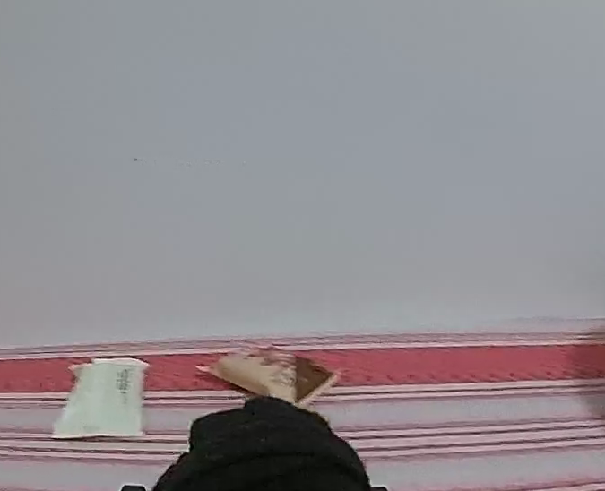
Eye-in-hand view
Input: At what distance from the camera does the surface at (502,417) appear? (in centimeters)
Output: 28.8
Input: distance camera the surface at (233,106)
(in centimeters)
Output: 35.9
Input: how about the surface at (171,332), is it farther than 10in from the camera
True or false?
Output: true
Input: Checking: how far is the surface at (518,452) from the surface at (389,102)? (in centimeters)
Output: 23.2
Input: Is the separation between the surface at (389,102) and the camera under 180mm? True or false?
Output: false
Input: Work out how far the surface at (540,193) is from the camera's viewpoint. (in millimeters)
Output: 383
